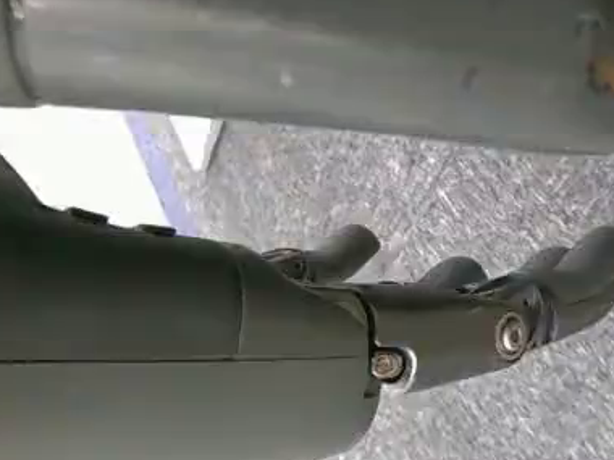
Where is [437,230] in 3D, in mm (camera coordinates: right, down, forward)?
(160, 0, 849)

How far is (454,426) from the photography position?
855 mm

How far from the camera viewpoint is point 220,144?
4.306 feet

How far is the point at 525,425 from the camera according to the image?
2.476 ft

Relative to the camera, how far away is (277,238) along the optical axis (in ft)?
3.848

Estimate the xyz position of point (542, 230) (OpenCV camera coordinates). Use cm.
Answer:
(24.8, 0.1, 71.1)

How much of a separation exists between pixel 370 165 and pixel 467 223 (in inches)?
7.66

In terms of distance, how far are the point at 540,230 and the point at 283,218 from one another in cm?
51.9

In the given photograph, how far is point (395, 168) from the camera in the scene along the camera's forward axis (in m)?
0.906

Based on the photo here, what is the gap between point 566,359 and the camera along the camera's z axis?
0.699 meters

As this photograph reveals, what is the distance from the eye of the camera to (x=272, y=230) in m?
1.183

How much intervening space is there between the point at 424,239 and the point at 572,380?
26.0cm

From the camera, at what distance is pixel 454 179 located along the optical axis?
2.673 ft

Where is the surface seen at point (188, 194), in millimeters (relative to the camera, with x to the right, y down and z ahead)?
(-225, -72, 1443)

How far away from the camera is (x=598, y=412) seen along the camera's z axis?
0.671 meters
